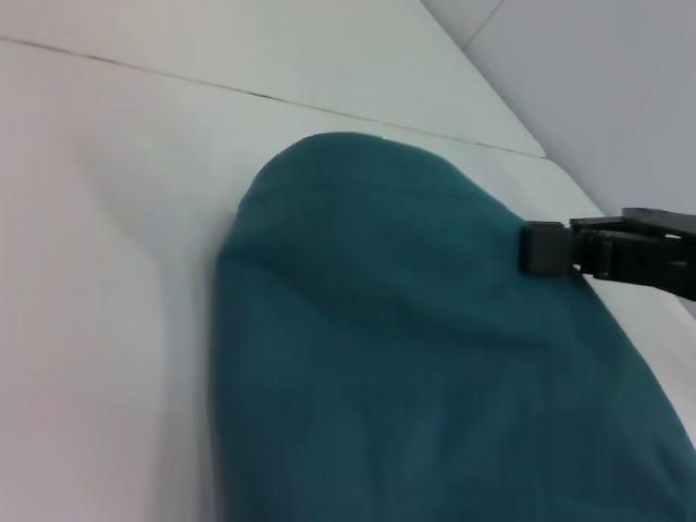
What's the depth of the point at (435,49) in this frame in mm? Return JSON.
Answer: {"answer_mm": 776}
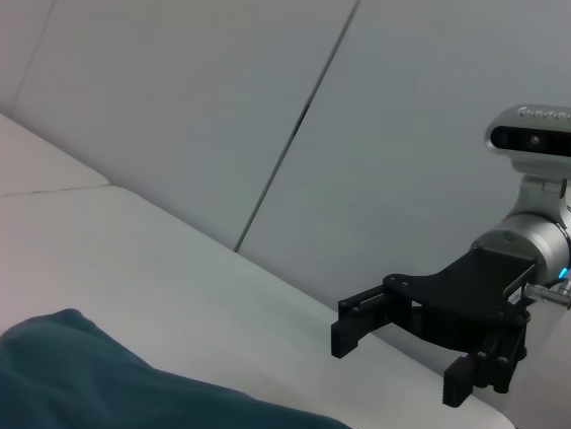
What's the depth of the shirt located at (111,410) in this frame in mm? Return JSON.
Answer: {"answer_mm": 380}
